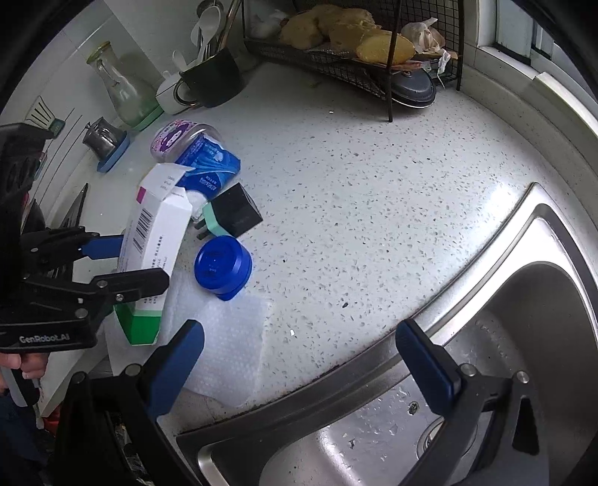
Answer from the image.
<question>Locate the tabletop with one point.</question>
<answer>(355, 186)</answer>
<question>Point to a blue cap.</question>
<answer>(222, 266)</answer>
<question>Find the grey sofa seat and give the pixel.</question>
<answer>No grey sofa seat visible</answer>
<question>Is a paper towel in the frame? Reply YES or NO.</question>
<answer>YES</answer>
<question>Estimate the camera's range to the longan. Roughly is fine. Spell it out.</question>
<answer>Not in this picture</answer>
